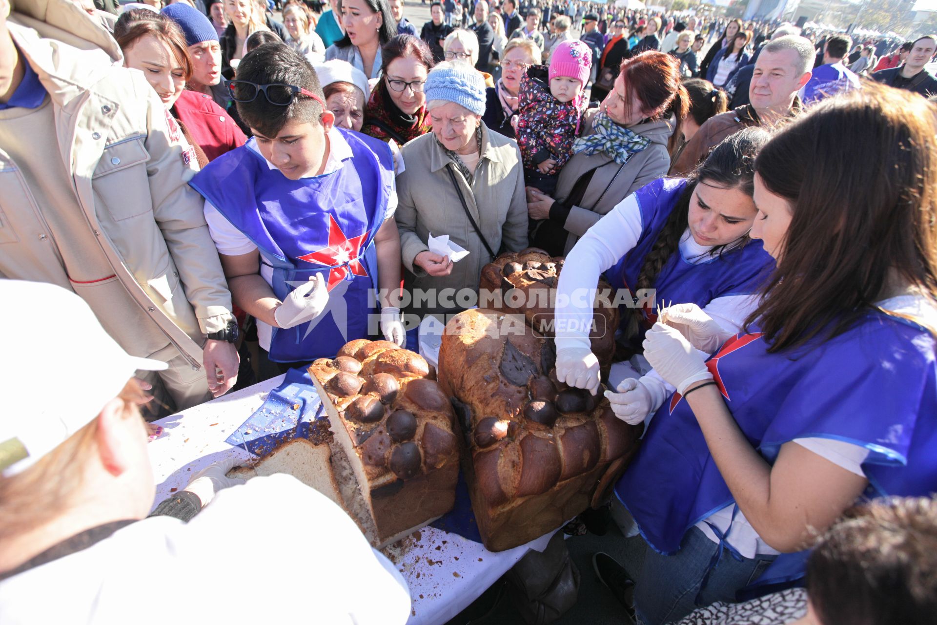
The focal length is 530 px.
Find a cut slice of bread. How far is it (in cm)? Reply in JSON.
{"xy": [317, 475], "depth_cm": 102.3}
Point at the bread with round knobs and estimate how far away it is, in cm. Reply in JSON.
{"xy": [524, 428], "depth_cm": 94.7}
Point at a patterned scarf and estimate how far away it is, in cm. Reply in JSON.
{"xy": [611, 140], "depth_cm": 154.3}
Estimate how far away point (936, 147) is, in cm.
66.3
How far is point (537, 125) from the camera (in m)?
1.72
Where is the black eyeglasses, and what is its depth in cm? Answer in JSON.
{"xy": [269, 93], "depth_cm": 104.1}
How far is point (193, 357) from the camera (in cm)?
124.1
